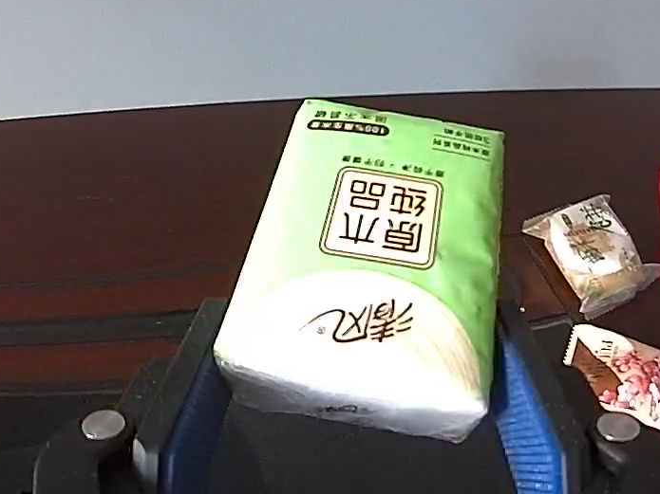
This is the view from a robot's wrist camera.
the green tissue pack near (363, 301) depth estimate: 10.2 centimeters
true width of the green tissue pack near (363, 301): 4.8 centimeters
